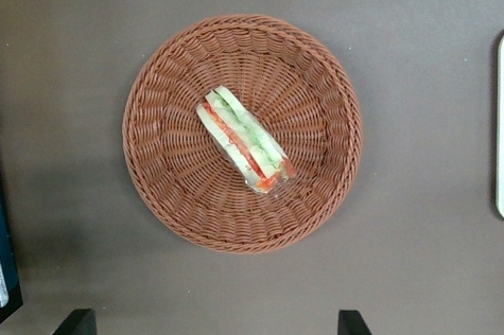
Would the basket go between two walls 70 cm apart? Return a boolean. true
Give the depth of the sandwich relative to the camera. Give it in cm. 46.0
